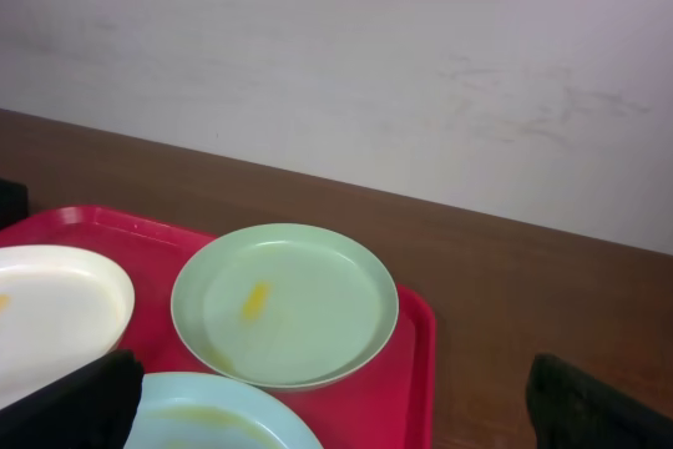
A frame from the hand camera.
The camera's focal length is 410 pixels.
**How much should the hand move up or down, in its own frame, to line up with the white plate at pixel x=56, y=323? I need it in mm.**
down: 129 millimetres

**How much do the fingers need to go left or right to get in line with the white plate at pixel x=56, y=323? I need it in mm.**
left: 214 millimetres

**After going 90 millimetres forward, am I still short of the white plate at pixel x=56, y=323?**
yes

